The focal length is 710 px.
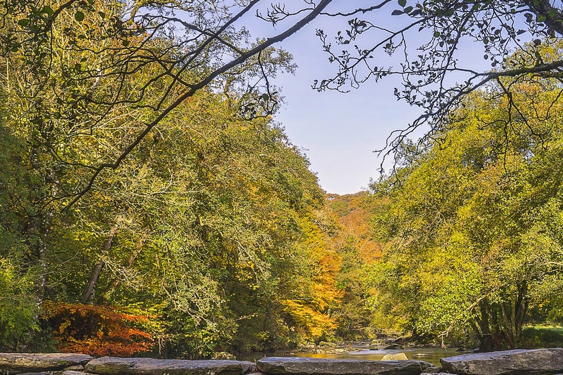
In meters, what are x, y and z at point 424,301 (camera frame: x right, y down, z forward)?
(4.98, 3.83, 24.76)

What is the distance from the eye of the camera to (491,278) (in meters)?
22.5

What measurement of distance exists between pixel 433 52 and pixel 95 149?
49.3 feet

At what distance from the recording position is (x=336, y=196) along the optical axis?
79.6 meters

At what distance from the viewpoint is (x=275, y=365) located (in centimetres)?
1508

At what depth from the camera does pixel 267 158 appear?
81.4ft

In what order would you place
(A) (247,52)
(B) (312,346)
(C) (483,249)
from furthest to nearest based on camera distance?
(B) (312,346) > (C) (483,249) > (A) (247,52)

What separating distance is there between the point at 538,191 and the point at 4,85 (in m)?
17.4

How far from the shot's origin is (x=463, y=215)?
2400cm

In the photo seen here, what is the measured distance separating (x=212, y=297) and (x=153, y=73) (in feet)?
24.8

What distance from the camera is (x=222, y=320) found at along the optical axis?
23.6 meters

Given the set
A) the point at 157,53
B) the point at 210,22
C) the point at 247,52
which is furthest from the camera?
the point at 210,22

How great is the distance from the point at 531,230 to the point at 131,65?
18678 mm

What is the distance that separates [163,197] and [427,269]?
31.9 ft

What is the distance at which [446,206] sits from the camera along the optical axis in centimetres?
2480

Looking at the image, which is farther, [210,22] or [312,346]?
[312,346]

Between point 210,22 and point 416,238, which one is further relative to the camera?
point 416,238

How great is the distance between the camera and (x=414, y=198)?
83.2 ft

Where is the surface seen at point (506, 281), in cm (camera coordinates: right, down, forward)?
(725, 294, 2271)

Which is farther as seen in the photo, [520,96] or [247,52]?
[520,96]

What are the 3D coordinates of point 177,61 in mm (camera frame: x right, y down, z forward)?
(-654, -817, 4534)

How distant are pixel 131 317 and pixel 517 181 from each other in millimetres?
13209

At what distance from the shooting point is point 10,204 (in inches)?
809
